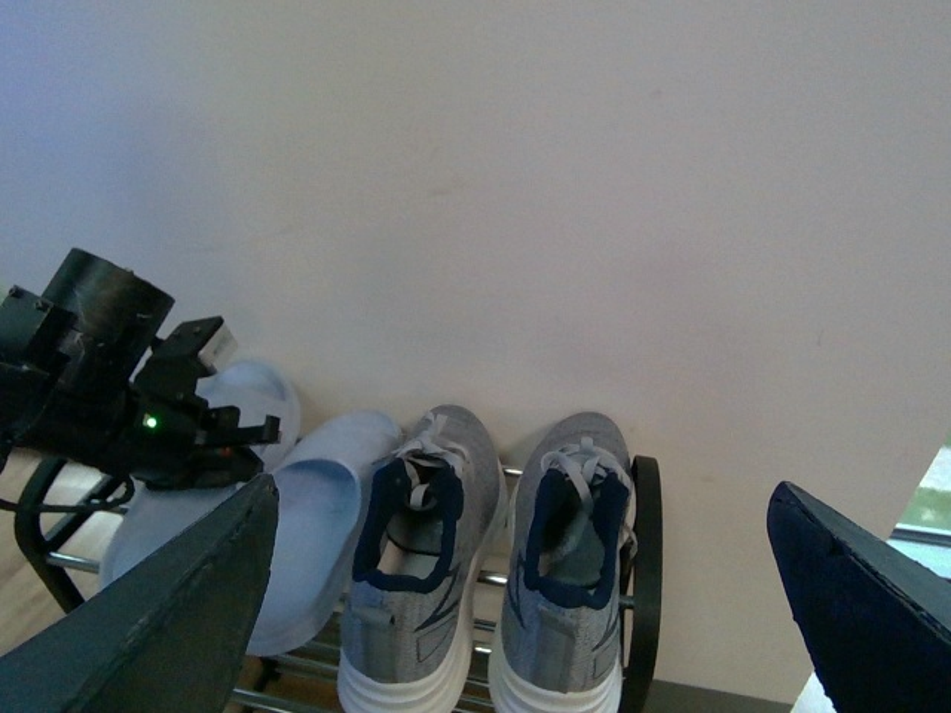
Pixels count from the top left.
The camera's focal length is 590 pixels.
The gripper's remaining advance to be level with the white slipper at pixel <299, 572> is 0.215m.
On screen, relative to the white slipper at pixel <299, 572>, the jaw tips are higher.
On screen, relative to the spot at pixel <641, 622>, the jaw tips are higher.
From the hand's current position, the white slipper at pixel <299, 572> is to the left.
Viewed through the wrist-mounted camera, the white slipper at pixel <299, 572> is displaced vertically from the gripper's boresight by 0.272m down.
